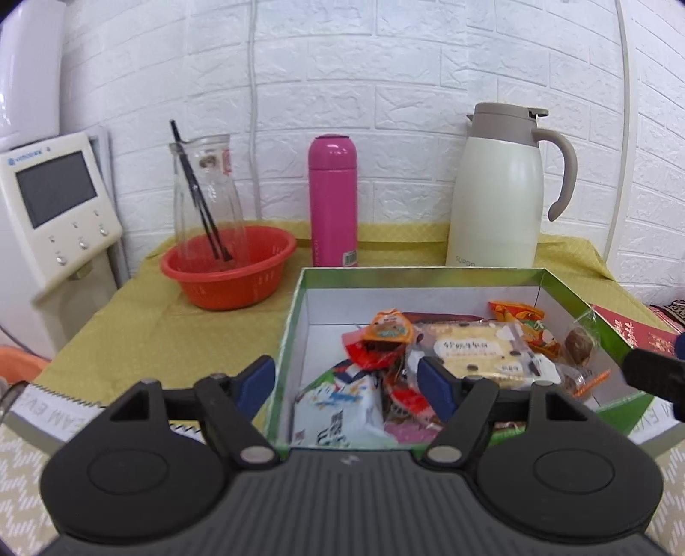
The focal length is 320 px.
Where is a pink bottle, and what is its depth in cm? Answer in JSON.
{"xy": [332, 153], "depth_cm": 36.6}
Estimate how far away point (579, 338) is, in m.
0.226
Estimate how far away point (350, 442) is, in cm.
15.9
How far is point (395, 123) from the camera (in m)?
0.426
